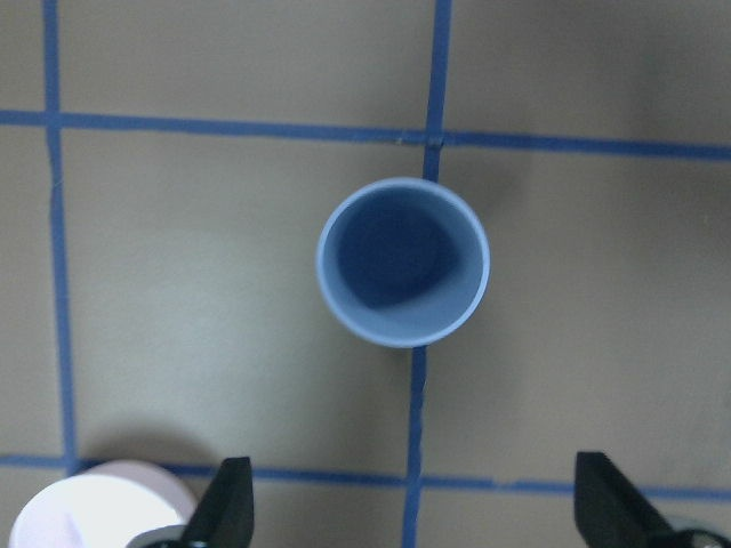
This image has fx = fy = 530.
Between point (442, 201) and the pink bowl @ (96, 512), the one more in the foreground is point (442, 201).
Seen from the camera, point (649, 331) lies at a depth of 34.6 centimeters.
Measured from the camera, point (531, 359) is 35.1 centimeters away.
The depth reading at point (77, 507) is 36.8 centimeters.
